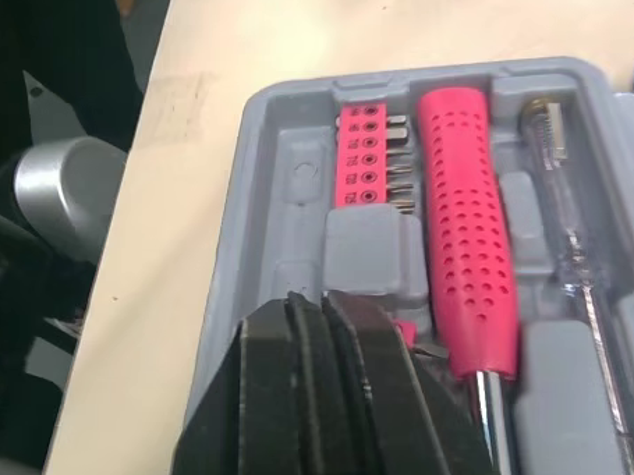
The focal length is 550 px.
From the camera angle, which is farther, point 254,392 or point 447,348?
point 447,348

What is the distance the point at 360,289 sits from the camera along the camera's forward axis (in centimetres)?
14.8

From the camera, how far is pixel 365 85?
0.19 m

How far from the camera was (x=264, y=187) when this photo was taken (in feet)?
0.60

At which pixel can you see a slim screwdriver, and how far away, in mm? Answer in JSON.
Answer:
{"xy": [574, 252], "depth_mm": 154}

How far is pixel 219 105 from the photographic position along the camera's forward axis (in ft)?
0.77

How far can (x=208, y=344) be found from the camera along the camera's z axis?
0.14 metres

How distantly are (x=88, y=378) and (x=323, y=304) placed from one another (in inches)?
4.48

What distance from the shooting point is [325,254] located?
156mm

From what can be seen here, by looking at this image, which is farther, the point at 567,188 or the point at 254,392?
the point at 567,188

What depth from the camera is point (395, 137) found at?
0.601 feet

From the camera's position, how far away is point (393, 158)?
0.18 metres

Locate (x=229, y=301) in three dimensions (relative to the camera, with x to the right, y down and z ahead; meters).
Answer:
(-0.024, 0.018, 0.149)

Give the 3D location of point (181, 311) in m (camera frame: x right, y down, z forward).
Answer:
(-0.045, 0.024, 0.177)

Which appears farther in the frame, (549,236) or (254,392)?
(549,236)

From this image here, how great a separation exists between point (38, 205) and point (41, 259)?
42mm

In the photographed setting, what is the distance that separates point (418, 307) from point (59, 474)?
0.374 ft

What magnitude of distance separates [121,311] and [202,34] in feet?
0.50
